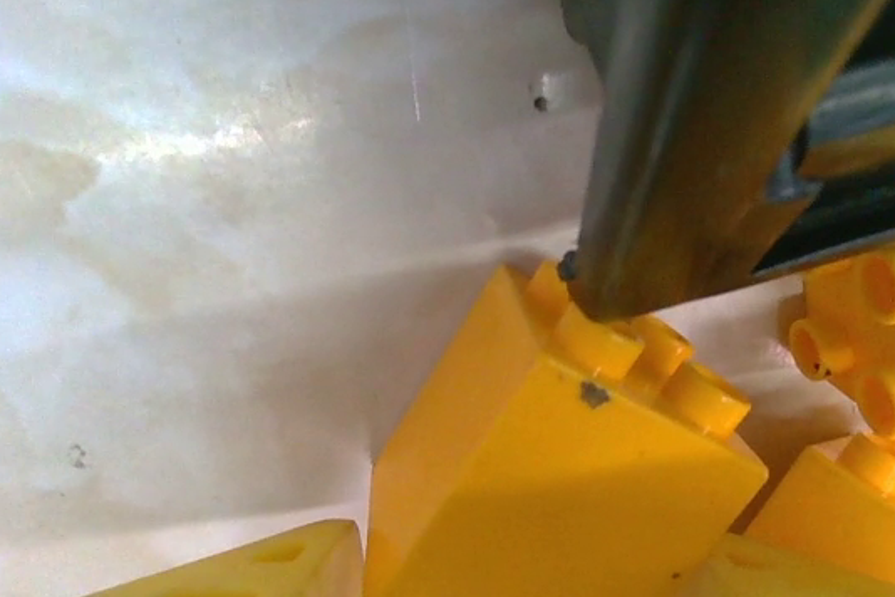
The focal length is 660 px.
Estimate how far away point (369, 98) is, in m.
0.083
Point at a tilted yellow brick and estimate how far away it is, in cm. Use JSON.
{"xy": [555, 529], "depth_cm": 7.8}
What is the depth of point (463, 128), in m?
0.086
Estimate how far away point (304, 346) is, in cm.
9.4
